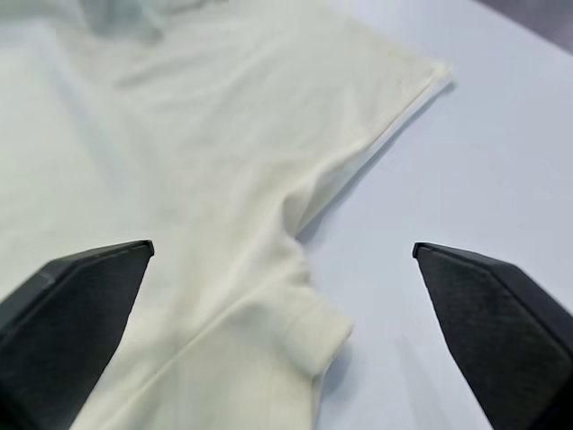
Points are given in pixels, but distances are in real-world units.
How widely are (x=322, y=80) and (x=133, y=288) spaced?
21.2 centimetres

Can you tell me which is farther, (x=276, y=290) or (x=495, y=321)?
(x=276, y=290)

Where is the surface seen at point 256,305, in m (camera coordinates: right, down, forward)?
(-0.013, 0.038, 0.112)

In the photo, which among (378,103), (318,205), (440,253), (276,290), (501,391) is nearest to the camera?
(501,391)

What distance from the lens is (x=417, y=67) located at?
0.877 feet

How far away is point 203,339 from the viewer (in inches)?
4.26

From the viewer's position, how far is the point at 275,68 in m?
0.23

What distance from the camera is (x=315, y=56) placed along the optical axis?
0.25 metres

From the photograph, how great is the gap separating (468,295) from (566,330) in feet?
0.07

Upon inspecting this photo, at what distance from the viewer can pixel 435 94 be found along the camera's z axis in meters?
0.24

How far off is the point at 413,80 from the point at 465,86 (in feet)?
0.17

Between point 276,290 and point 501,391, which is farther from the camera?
point 276,290

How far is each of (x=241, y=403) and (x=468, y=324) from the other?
0.08 m

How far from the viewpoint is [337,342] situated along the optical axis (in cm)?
10.8

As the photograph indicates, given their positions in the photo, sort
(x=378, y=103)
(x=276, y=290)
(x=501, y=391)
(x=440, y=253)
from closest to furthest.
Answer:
(x=501, y=391)
(x=440, y=253)
(x=276, y=290)
(x=378, y=103)

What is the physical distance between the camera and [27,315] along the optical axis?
5.2 centimetres

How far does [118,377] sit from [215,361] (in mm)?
34

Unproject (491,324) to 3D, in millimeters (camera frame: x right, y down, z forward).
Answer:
(48, 25, 62)

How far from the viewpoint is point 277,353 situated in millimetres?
108

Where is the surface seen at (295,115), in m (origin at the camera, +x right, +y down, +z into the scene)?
(0.007, -0.072, 0.203)

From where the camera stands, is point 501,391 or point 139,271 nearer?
point 501,391

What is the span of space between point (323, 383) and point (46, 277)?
0.326ft

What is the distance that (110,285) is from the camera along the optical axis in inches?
3.03
